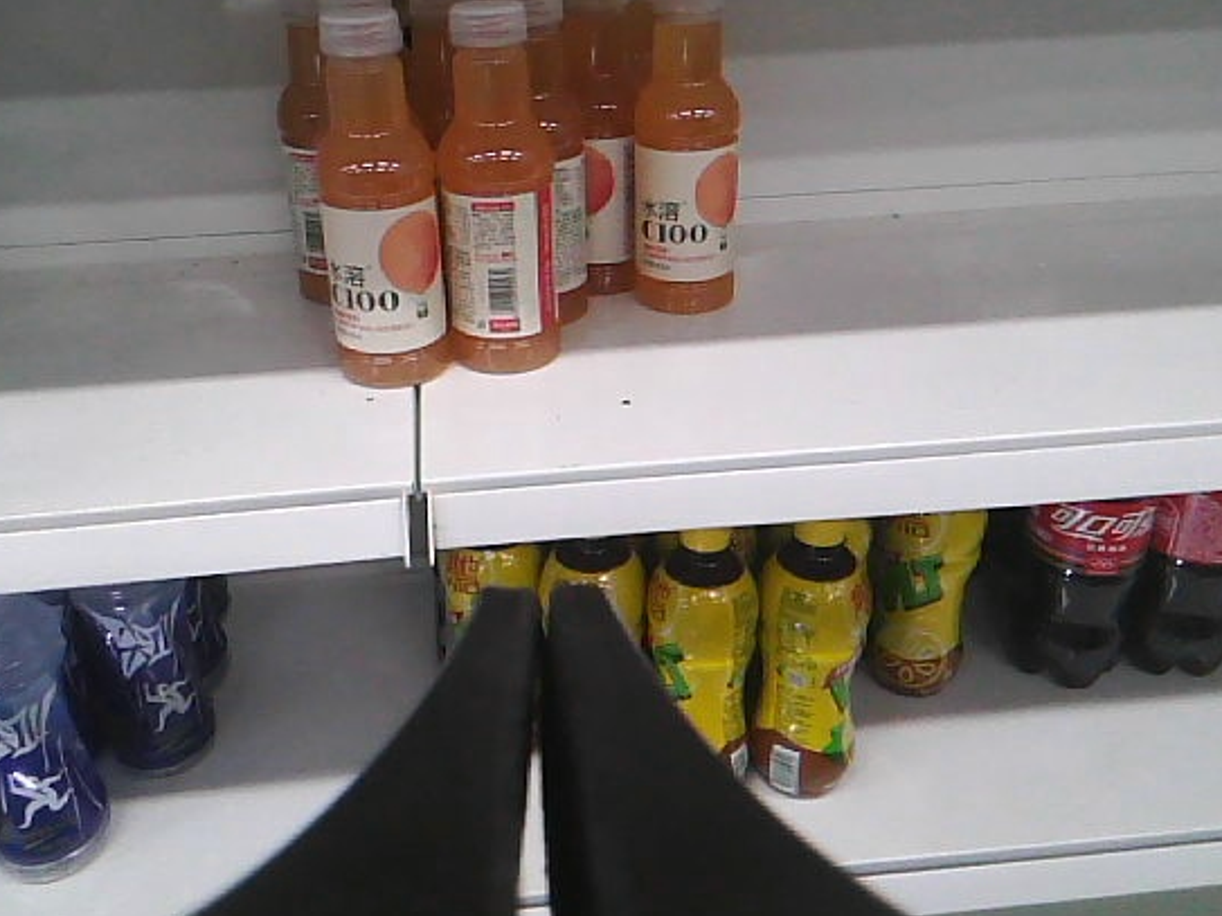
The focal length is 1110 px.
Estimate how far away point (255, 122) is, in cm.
78.4
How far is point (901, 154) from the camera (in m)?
0.84
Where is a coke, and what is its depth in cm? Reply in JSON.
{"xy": [1088, 543], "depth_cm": 75.1}
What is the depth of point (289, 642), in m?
0.89
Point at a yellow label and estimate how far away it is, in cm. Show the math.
Position in the image: (811, 622)
Edge pixels: (764, 653), (854, 662)
Apparent size = √((854 − 764)² + (662 − 653)²) = 90 px
True size ≈ 5.3 cm
Distance = focal length × true size / apparent size = 1110 × 5.3 / 90 = 65.4 cm
